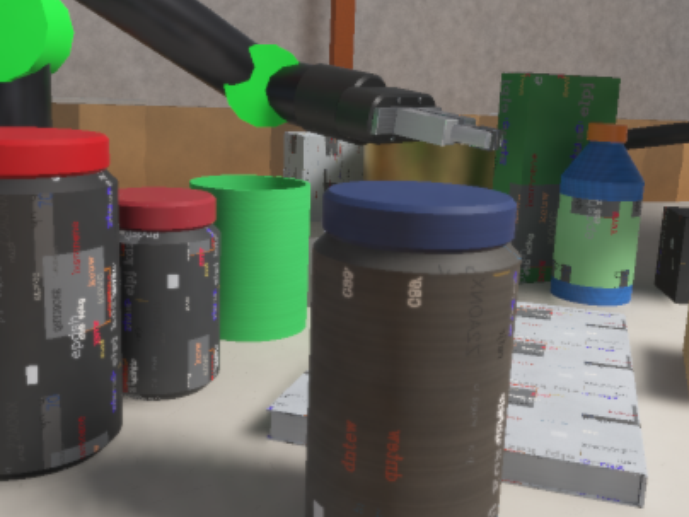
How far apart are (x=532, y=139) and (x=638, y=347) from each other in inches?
8.22

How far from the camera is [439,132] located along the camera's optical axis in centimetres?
65.8

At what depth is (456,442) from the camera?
0.25 m

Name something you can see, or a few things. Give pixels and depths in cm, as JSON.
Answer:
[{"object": "box", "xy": [688, 255], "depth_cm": 62.1}, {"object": "jar", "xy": [410, 374], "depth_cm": 24.4}]

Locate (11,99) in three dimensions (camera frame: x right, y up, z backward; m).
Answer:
(-0.245, 0.117, -0.570)

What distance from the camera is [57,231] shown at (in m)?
0.30

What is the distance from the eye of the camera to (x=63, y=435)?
0.32 metres

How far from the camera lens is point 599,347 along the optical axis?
0.47m

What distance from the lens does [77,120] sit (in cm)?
102.7

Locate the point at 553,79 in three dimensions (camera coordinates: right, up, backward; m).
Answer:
(0.175, 0.150, -0.643)

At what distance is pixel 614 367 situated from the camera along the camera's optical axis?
43.4 cm

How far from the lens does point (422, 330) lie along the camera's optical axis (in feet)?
0.79
